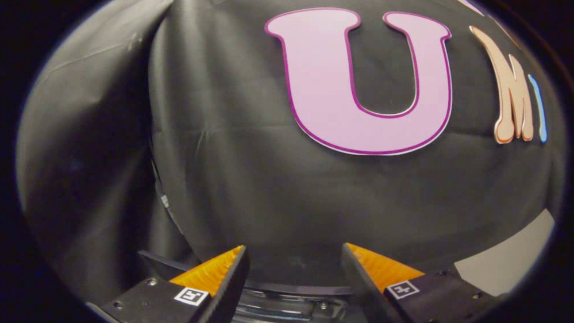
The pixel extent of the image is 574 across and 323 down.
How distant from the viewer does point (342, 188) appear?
0.318 metres

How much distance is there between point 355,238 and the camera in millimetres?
333

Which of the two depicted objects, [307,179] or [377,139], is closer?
[377,139]

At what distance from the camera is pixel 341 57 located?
0.243 m

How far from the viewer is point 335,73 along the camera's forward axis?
25.6 centimetres

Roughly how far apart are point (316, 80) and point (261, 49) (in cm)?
11.7

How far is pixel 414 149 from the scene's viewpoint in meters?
0.263

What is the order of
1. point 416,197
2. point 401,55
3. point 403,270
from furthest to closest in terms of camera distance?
point 416,197, point 401,55, point 403,270

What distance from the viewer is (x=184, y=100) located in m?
0.303

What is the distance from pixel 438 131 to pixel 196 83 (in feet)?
1.435

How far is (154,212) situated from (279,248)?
1.006 feet

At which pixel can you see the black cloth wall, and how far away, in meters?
(245, 175), 0.346 meters

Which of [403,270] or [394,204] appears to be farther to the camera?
[394,204]

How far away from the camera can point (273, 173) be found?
33.6cm

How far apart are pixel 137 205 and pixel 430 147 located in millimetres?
584

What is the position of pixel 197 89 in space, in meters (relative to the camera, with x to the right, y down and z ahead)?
(-0.167, -0.154, 0.299)

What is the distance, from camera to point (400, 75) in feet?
0.753

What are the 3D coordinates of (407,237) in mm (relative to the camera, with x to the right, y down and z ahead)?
(254, 182, 307)
